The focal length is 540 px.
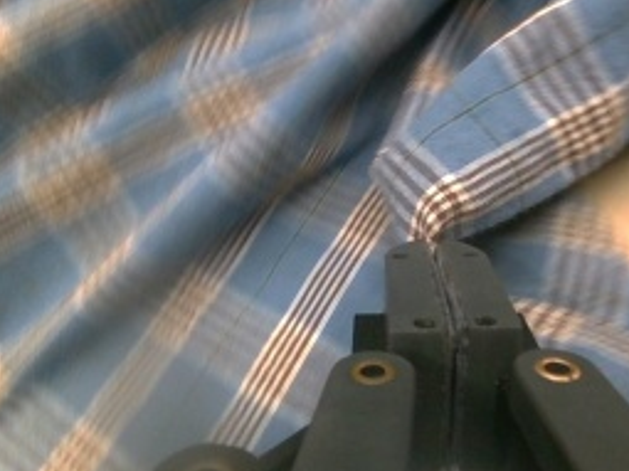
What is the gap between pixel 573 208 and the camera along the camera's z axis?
0.446ft

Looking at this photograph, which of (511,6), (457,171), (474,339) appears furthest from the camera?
(511,6)

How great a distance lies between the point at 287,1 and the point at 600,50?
0.121 meters

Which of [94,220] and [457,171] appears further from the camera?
[94,220]

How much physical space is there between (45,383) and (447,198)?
0.130 metres

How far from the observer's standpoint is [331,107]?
0.551ft

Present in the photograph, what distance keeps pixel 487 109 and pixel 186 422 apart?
11.2 centimetres

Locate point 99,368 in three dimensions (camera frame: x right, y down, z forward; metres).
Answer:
(-0.063, 0.040, 0.166)

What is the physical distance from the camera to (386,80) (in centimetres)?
17.2

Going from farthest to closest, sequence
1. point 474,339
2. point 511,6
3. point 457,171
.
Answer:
point 511,6
point 457,171
point 474,339

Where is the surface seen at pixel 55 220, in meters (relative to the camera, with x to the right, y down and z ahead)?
(-0.083, -0.005, 0.186)

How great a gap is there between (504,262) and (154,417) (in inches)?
4.12

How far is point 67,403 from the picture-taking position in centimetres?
16.3

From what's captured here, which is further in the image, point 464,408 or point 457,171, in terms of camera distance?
point 457,171

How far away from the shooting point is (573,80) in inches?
4.61

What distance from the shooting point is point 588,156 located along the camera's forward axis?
4.78 inches

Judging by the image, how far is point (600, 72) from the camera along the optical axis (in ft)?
0.379

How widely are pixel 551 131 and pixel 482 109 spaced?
1.7 cm

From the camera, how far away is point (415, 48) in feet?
0.567

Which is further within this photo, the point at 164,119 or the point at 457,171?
the point at 164,119

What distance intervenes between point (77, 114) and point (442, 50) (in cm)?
13.0

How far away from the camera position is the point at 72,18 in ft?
0.642

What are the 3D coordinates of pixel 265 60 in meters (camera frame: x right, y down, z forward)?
(-0.016, -0.060, 0.188)
